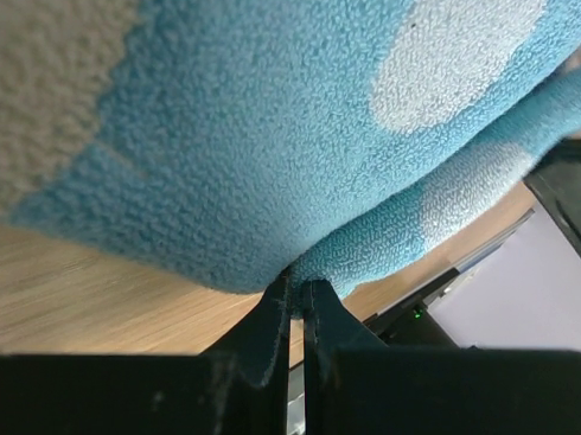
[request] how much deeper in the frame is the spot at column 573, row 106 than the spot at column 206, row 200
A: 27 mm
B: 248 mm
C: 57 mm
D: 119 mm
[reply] C: 57 mm
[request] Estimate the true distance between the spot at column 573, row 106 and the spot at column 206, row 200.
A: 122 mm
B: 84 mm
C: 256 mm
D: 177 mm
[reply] A: 122 mm
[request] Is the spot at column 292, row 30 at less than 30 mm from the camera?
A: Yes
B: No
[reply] B: No
